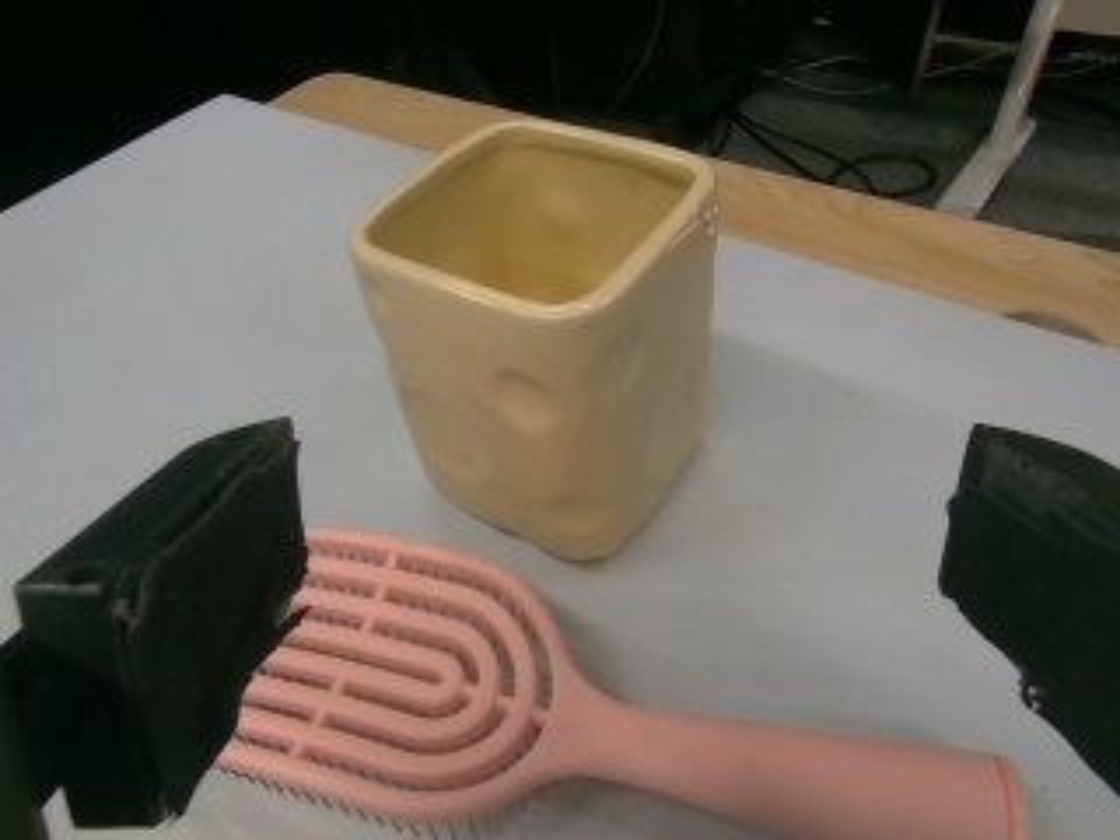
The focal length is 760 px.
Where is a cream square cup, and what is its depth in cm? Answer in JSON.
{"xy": [533, 253], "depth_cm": 26.1}
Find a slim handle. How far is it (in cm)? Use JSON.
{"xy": [817, 785], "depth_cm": 17.6}
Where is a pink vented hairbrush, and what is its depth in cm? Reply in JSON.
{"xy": [425, 708], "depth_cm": 19.7}
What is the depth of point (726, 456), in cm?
27.9
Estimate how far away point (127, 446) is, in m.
0.316
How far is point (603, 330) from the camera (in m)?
0.180
